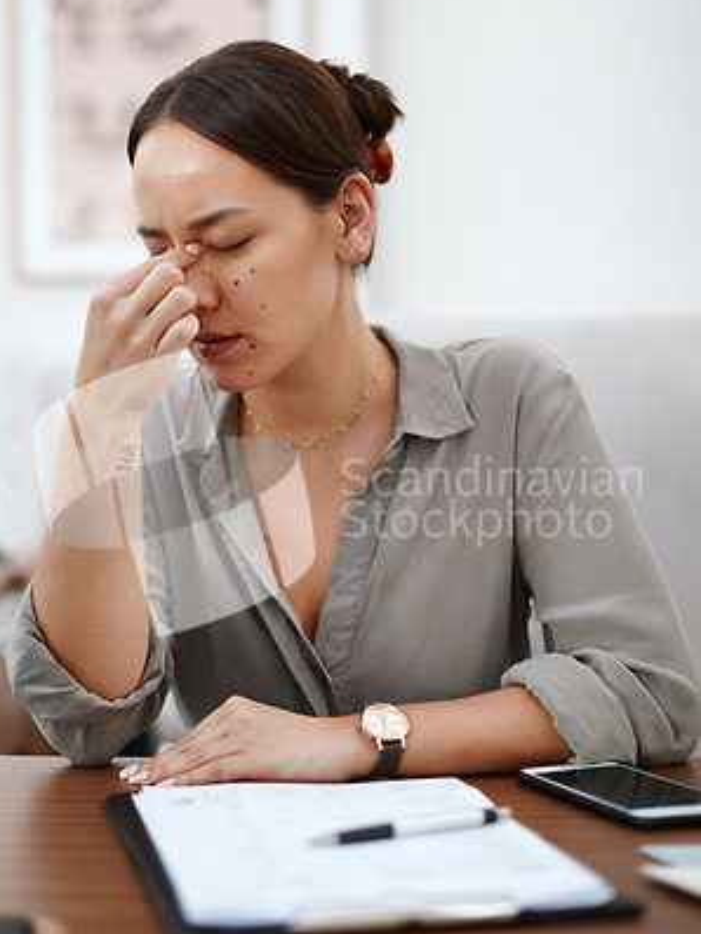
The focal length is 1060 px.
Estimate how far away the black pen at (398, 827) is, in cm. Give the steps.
Opposite edges: (311, 842), (510, 814)
Real size across the view ≈ 11.5 cm
Apparent size = √((510 - 311)² + (842 - 814)²) = 201 px
Distance from the camera = focal length · real size / apparent size = 1060 · 11.5 / 201 = 60.6 cm
